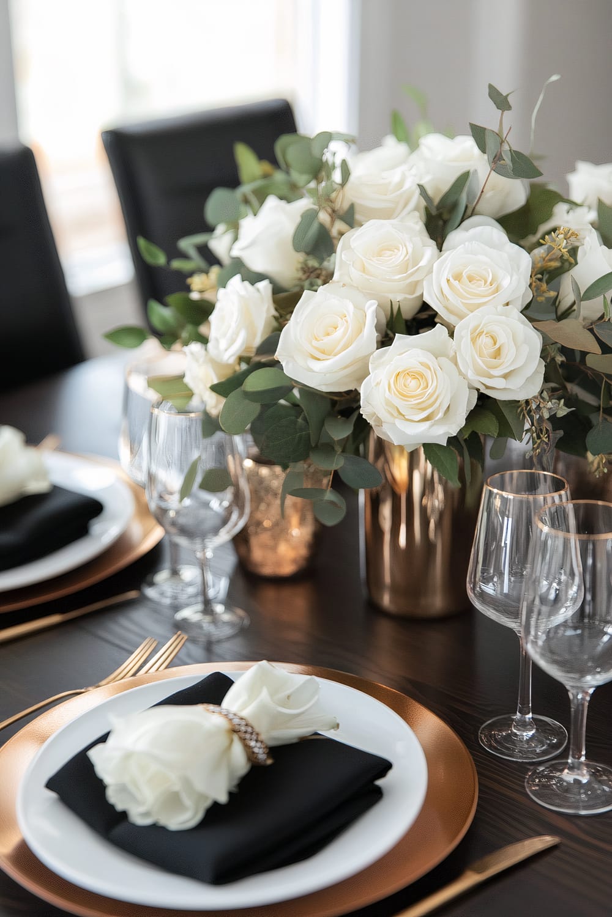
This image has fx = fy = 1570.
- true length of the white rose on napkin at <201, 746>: 142 mm
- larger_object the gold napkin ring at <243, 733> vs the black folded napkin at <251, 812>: the black folded napkin
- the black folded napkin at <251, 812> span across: 121 mm
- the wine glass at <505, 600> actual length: 198 mm
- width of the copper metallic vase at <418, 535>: 89 mm
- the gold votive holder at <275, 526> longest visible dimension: 96 mm
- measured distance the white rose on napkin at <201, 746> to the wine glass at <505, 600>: 258 mm
